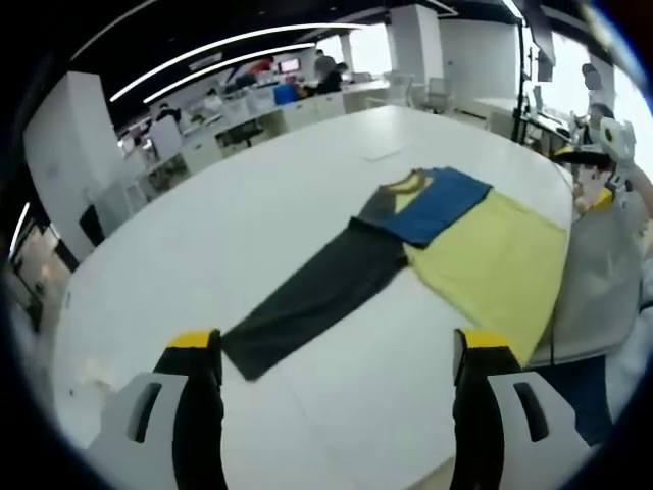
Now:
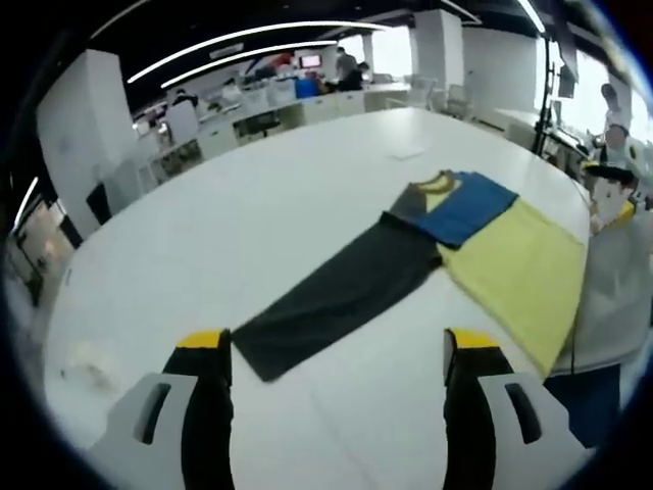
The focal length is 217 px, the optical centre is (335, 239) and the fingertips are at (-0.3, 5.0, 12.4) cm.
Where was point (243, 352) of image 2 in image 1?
[229, 354]
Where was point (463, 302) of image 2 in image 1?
[429, 300]
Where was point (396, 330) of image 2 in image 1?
[363, 330]
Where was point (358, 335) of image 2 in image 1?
[327, 337]
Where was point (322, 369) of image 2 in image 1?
[298, 368]
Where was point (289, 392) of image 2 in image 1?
[270, 391]
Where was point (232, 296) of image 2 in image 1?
[218, 304]
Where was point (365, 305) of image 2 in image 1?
[332, 309]
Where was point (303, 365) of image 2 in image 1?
[280, 365]
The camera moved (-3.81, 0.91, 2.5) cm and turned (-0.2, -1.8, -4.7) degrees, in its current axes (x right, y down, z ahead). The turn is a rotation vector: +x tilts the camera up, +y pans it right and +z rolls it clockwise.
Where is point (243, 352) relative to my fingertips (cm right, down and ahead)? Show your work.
Same point in image 1: (229, 354)
Lens distortion: too large to triangulate
Estimated depth: about 22.8 cm
Right of the camera: about -11.5 cm
Down from the camera: about 14.2 cm
From the fingertips = (right, down, depth) - fingertips = (-11.5, 14.2, 22.8) - (-0.3, 5.0, 12.4) = (-11.2, 9.2, 10.4) cm
Would the fingertips close on that exact spot? no
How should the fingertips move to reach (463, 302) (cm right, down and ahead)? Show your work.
Same point in image 1: (429, 300)
Lens distortion: too large to triangulate
Estimated depth: about 24.6 cm
Right of the camera: about 17.3 cm
Down from the camera: about 8.5 cm
From the fingertips = (right, down, depth) - fingertips = (17.3, 8.5, 24.6) - (-0.3, 5.0, 12.4) = (17.6, 3.5, 12.2) cm
Would the fingertips close on that exact spot? no
